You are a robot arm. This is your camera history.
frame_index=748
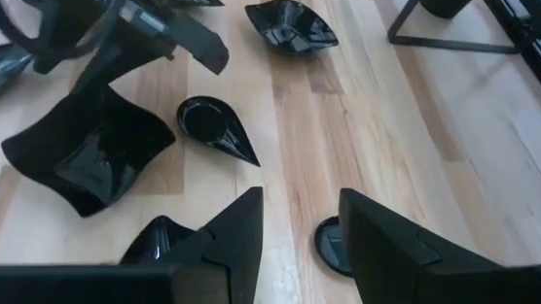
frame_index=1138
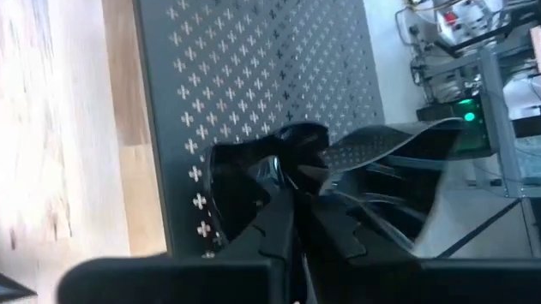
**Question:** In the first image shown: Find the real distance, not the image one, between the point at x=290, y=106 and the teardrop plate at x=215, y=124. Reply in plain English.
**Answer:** They're about 0.086 m apart.

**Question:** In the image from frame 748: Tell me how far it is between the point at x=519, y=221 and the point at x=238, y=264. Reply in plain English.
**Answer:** 0.361 m or so.

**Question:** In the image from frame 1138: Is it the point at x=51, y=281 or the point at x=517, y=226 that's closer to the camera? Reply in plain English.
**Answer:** The point at x=51, y=281 is closer to the camera.

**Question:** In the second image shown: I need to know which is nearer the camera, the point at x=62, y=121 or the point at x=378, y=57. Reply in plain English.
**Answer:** the point at x=62, y=121

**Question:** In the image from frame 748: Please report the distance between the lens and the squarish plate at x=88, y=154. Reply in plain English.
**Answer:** That's 0.228 m.

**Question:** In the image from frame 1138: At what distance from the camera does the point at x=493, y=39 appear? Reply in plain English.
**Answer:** That's 2.565 m.

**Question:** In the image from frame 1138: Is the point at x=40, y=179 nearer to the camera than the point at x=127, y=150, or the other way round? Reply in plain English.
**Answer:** The point at x=40, y=179 is nearer.

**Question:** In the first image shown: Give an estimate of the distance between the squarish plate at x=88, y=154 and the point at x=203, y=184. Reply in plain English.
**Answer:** It comes to 0.088 m.

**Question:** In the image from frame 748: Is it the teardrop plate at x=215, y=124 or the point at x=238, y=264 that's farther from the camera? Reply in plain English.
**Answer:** My answer is the teardrop plate at x=215, y=124.

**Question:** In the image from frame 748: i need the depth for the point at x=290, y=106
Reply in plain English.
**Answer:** The depth is 0.326 m.

